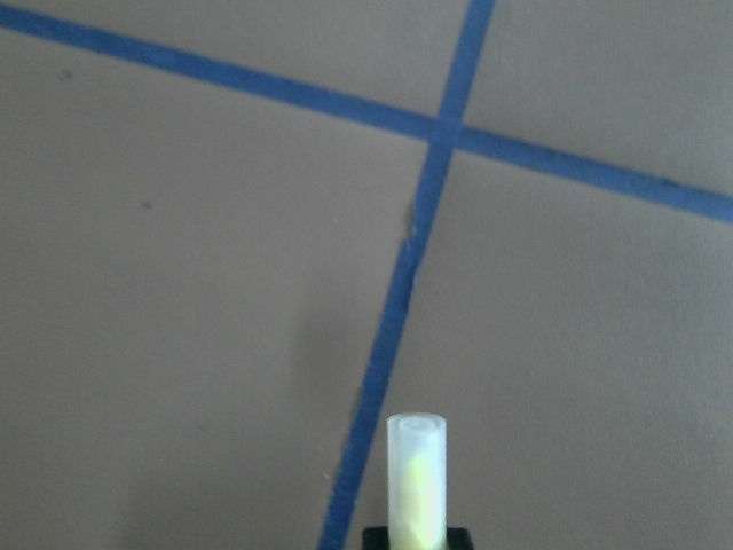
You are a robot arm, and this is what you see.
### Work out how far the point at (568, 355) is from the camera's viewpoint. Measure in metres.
About 0.228 m

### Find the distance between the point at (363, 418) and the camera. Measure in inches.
About 9.1 in

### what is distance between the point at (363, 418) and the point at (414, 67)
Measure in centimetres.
About 15.9 cm

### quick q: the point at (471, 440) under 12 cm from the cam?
No

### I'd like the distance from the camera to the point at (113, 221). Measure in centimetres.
About 24.4 cm

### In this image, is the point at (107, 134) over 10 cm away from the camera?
Yes

